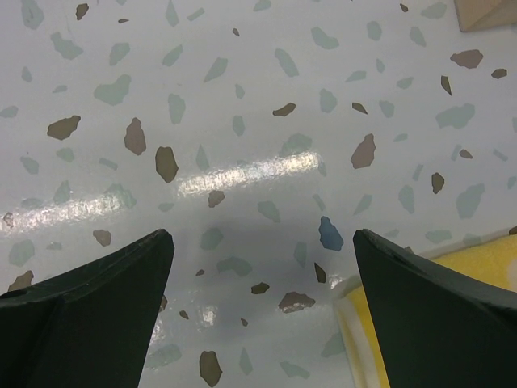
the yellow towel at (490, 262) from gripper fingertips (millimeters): 135
